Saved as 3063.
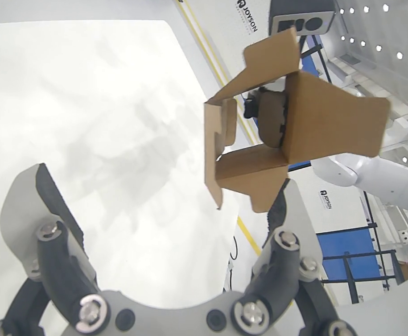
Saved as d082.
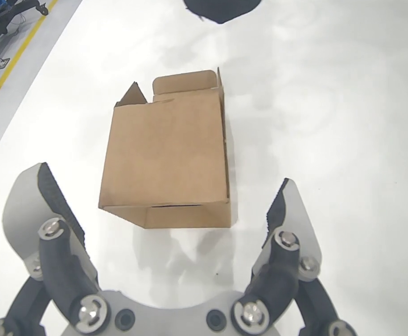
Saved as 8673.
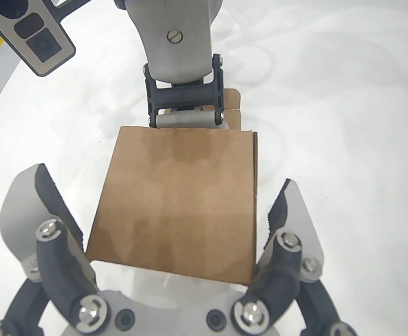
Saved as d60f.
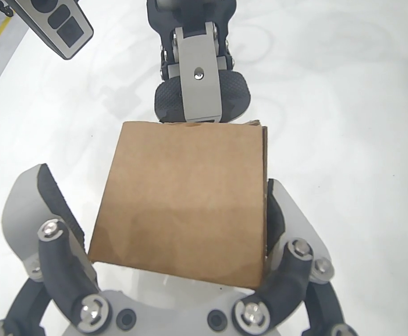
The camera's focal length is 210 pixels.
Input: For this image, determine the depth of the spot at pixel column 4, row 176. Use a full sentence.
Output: The estimated depth of the spot at pixel column 4, row 176 from the camera is 20.3 centimeters.
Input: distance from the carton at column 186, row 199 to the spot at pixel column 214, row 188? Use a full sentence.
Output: The vector from the carton at column 186, row 199 to the spot at pixel column 214, row 188 has a length of 1.4 centimeters.
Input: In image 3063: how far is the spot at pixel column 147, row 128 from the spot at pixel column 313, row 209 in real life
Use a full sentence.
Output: The actual distance between the spot at pixel column 313, row 209 and the spot at pixel column 147, row 128 is close to 383.8 centimeters.
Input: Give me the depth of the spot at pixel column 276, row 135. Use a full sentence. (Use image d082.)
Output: Measured from the camera, the spot at pixel column 276, row 135 is 22.3 centimeters away.
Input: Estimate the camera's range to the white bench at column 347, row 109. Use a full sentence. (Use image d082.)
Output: The estimated depth of the white bench at column 347, row 109 from the camera is 22.8 centimeters.
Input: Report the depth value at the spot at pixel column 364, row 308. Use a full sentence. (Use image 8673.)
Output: The spot at pixel column 364, row 308 has a depth from the camera of 15.1 centimeters.
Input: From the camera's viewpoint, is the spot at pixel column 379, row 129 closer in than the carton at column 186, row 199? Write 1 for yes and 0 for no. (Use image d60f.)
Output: 0
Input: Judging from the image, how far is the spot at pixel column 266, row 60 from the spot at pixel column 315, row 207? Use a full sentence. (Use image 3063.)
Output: In the real scene, the spot at pixel column 266, row 60 and the spot at pixel column 315, row 207 are separated by 394.4 centimeters, point to point.
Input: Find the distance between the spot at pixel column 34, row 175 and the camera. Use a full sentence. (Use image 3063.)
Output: The picture puts the spot at pixel column 34, row 175 at a depth of 8.5 centimeters.
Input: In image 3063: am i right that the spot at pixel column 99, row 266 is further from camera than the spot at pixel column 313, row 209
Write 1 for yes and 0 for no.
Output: 0
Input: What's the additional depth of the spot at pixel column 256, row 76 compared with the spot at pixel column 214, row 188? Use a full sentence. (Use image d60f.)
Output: Depth-wise, the spot at pixel column 256, row 76 exceeds the spot at pixel column 214, row 188 by 13.9 centimeters.
